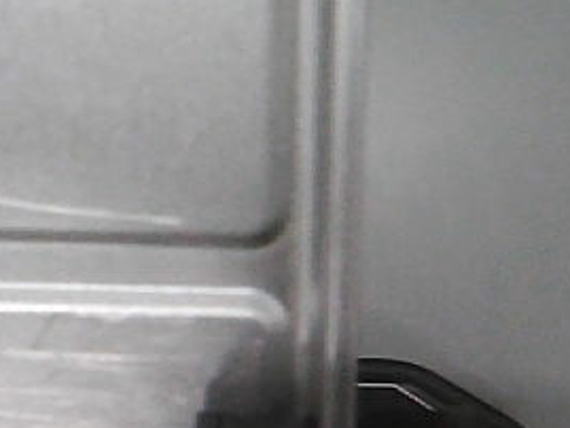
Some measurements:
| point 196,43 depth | 114 mm |
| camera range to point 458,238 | 996 mm |
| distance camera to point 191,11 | 113 mm |
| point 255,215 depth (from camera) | 120 mm |
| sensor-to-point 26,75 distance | 116 mm |
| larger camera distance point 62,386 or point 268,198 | Point 62,386 |
